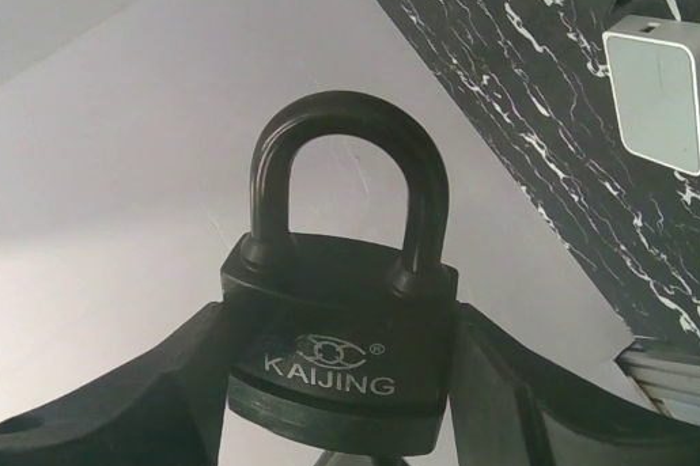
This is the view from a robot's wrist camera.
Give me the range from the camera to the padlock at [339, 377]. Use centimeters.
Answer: 13.5 cm.
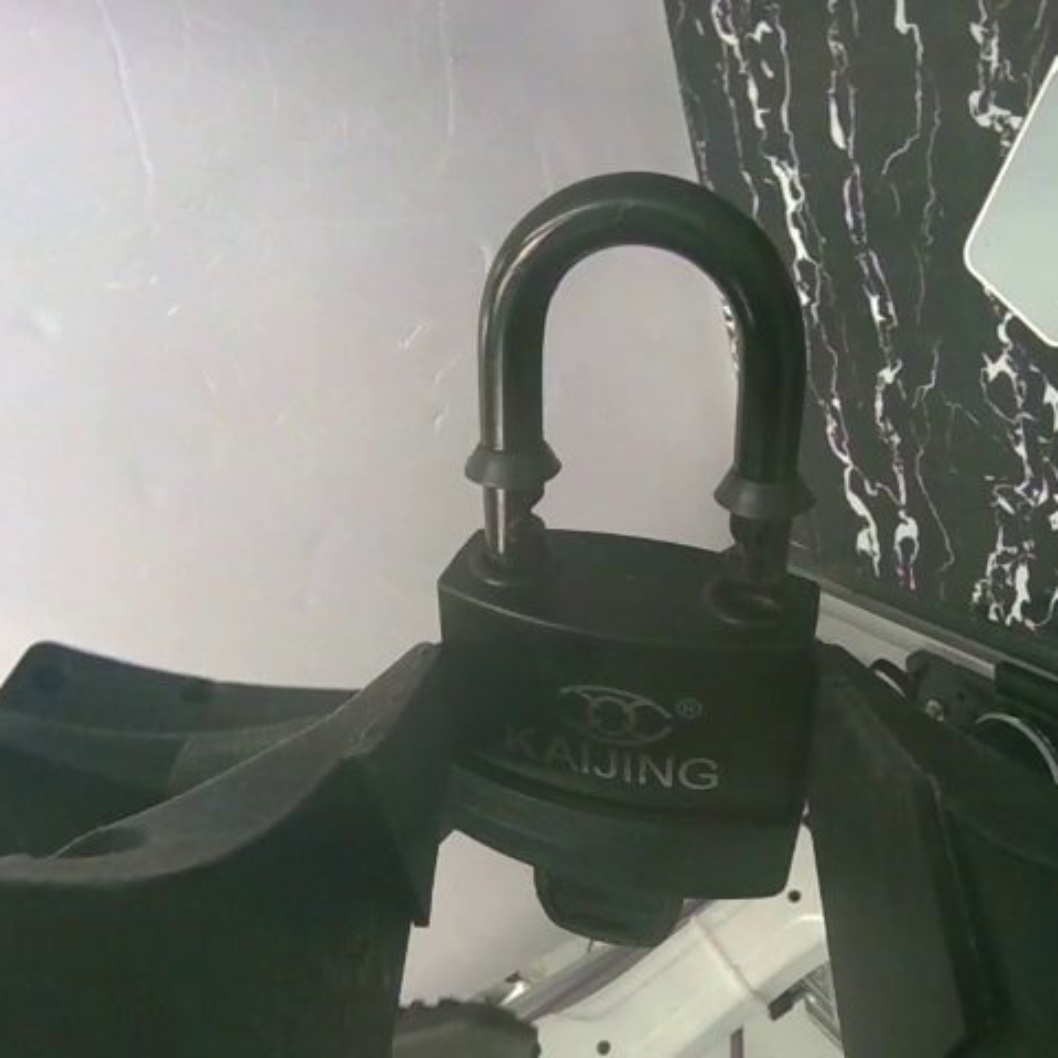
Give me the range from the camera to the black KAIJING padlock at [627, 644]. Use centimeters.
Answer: 12.7 cm.
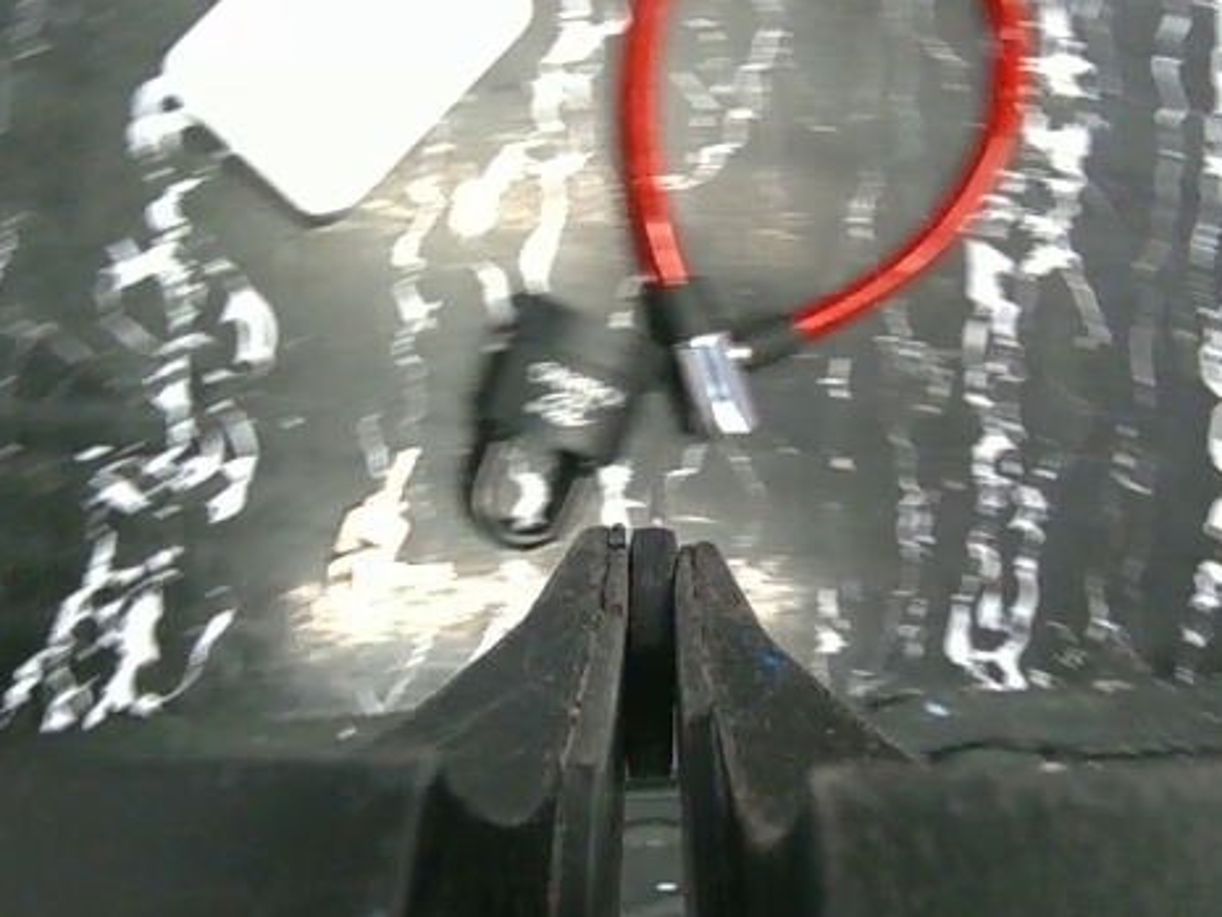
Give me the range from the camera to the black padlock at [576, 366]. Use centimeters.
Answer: 39.7 cm.
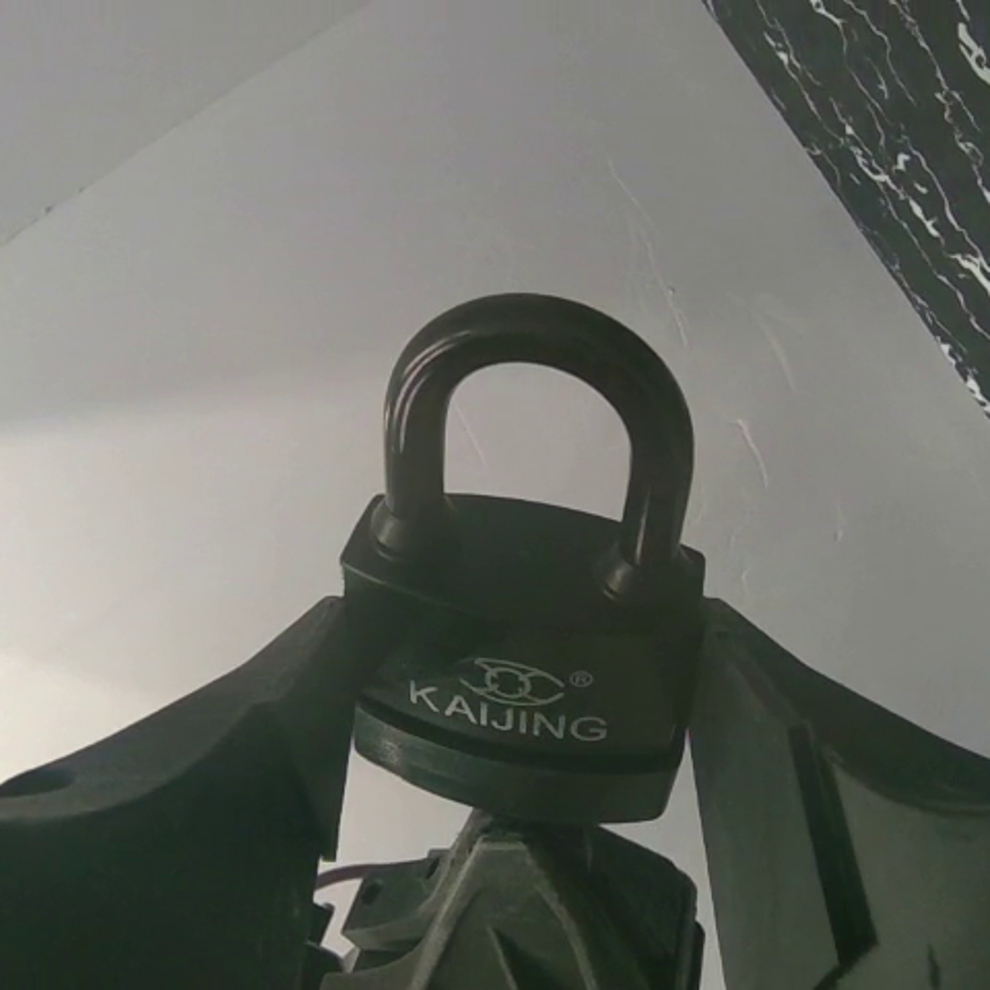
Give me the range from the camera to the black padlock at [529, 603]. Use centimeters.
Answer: 13.2 cm.
